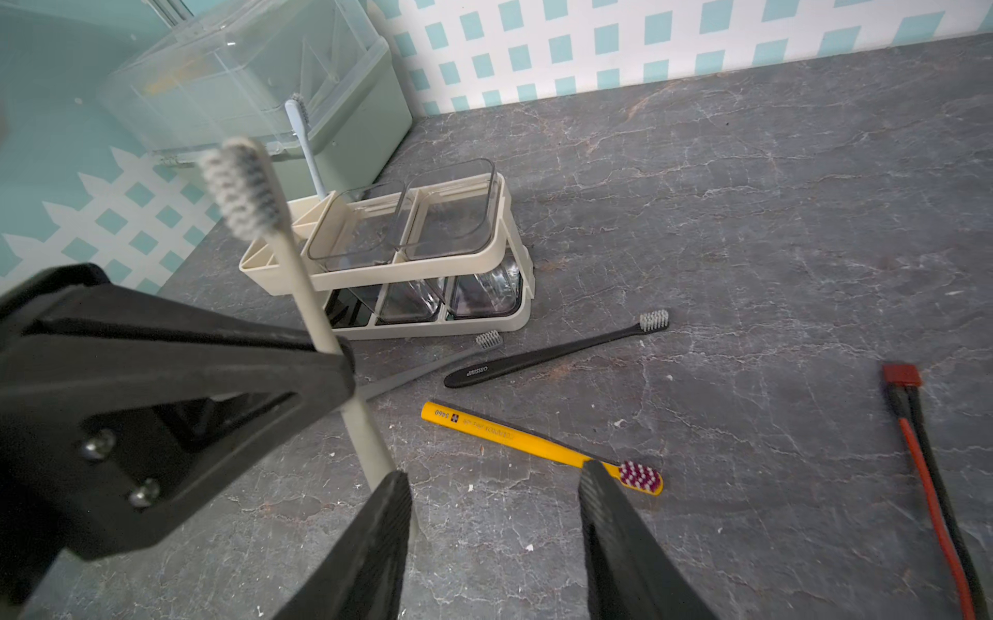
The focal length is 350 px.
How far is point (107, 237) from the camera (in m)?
0.565
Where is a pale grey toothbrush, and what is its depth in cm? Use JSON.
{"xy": [487, 341], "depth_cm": 30.1}
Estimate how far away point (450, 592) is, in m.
0.222
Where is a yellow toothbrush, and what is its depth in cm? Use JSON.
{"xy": [636, 476], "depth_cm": 21.2}
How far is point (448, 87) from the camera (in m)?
0.585
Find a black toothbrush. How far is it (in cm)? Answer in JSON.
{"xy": [653, 321], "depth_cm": 26.0}
